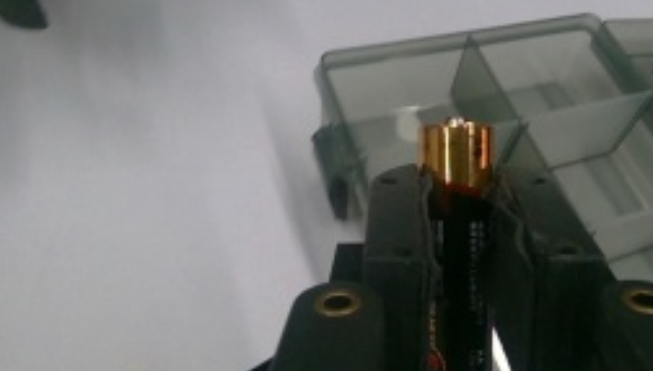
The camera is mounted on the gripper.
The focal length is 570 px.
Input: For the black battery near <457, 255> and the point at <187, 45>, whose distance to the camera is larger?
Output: The point at <187, 45>
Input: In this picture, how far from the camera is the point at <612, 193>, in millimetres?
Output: 233 mm
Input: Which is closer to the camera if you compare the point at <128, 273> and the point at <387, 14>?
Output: The point at <128, 273>
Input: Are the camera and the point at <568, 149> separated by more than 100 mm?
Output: Yes
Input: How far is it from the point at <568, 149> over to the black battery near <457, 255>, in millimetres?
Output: 161 mm
